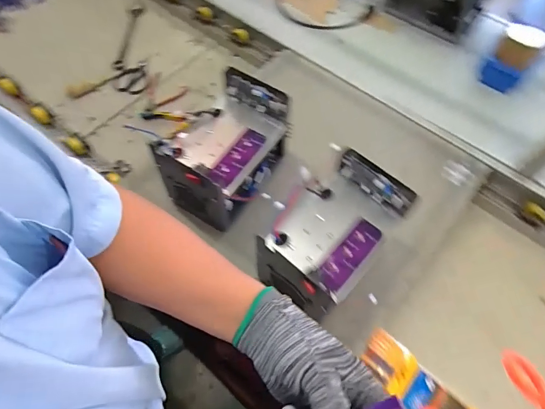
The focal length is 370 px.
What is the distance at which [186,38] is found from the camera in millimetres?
1185

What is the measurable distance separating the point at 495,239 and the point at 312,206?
48.0 cm

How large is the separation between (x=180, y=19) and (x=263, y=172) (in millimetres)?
719

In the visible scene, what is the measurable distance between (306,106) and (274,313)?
72.7 centimetres

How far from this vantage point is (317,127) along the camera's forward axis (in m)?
0.986

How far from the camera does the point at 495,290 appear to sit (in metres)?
0.814

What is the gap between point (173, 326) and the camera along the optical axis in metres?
1.339

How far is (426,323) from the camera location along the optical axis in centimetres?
79.1

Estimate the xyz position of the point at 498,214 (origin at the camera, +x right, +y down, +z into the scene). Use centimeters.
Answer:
(51.6, 2.2, 85.2)

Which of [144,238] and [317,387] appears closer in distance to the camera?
[317,387]

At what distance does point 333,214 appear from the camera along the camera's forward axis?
0.634m

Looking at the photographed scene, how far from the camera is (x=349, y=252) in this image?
1.970 feet

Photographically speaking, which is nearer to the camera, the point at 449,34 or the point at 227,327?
the point at 227,327

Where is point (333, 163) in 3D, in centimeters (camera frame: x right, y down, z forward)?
(11.0, -7.3, 66.6)

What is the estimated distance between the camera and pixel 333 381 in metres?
0.288

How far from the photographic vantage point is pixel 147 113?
97.9 centimetres

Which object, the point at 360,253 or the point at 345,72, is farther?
the point at 345,72

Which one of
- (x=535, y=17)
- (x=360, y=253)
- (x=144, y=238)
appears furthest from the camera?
(x=535, y=17)

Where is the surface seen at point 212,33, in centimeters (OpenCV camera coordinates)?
(-18.6, -52.6, 113.7)

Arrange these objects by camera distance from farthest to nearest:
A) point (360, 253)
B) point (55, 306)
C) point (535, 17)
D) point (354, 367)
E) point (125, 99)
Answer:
point (535, 17) → point (125, 99) → point (360, 253) → point (354, 367) → point (55, 306)

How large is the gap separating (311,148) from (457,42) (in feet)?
1.685

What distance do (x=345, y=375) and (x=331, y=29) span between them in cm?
100.7

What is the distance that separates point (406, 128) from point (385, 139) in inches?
2.17
